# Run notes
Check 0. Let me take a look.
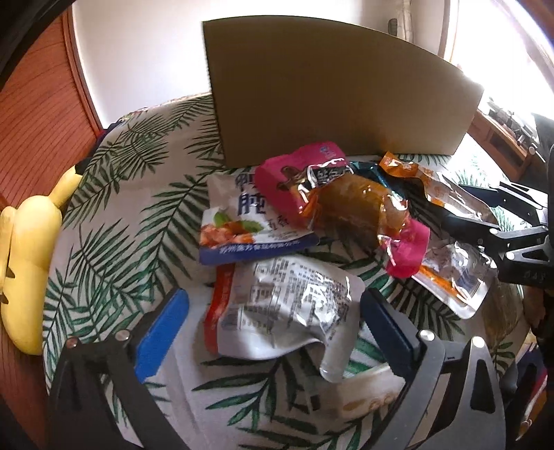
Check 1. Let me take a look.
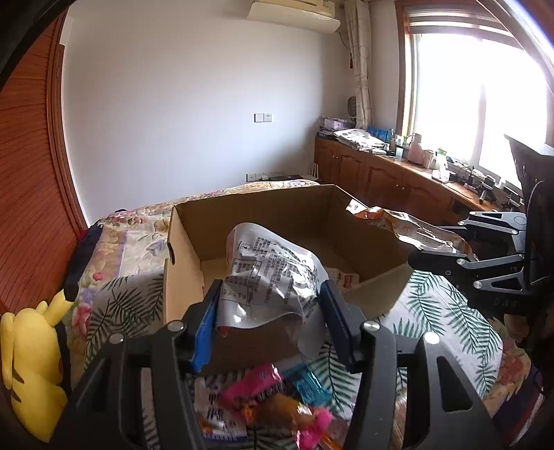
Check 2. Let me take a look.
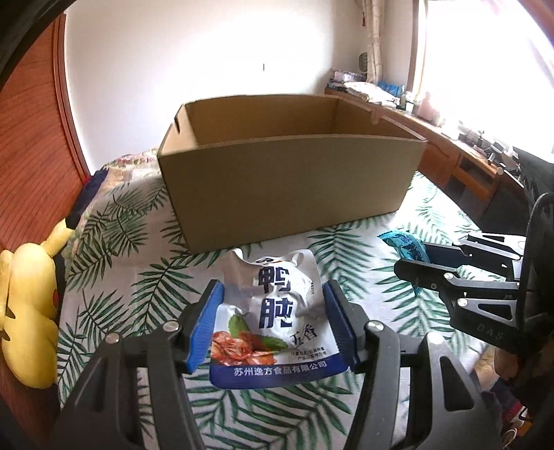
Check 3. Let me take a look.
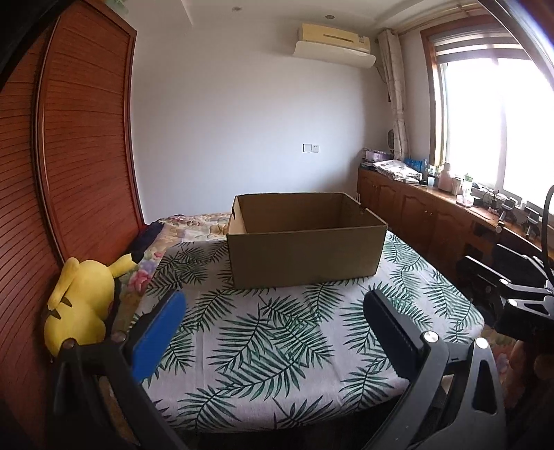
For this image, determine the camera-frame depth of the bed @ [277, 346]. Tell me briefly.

0.279 m from the camera.

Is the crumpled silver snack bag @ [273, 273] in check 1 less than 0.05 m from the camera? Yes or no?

no

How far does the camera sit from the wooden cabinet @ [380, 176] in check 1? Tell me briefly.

Estimated at 1.437 m.

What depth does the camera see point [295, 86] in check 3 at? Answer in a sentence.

It's about 1.804 m away.

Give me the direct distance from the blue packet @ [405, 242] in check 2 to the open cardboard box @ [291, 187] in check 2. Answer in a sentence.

I get 0.114 m.

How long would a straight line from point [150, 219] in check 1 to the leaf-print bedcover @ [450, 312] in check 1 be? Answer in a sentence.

They're about 1.227 m apart.

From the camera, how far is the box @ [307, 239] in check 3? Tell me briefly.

Estimated at 0.360 m.

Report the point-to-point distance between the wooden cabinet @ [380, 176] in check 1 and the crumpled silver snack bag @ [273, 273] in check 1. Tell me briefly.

Just about 1.614 m.

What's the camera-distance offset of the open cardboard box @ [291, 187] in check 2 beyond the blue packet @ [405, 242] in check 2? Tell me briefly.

0.043 m farther.

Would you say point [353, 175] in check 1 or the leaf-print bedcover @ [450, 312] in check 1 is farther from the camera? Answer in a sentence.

I think point [353, 175] in check 1.

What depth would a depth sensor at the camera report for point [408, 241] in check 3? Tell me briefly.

Approximately 1.555 m.

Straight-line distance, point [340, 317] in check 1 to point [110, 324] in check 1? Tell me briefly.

Estimated: 0.354 m.

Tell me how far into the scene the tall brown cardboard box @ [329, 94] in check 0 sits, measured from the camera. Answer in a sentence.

I'd say 0.126 m.

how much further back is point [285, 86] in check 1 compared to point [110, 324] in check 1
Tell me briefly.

Just about 1.461 m.

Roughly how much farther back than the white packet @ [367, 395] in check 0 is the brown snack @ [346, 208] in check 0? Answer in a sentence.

It's 0.048 m farther away.

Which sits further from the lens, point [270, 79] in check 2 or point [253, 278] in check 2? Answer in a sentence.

The more distant is point [270, 79] in check 2.

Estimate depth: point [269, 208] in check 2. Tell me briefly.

0.207 m from the camera.

